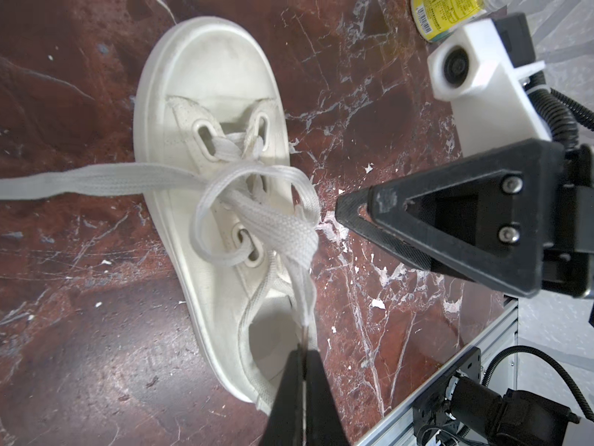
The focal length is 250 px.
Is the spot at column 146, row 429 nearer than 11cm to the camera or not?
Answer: No.
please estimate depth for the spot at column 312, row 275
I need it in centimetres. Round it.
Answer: 26cm.
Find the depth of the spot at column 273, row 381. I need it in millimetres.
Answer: 155mm.
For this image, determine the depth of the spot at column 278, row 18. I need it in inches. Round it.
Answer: 9in.
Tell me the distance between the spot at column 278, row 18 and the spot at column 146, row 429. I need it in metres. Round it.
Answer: 0.33m.
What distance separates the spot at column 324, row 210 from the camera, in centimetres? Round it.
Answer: 26cm.
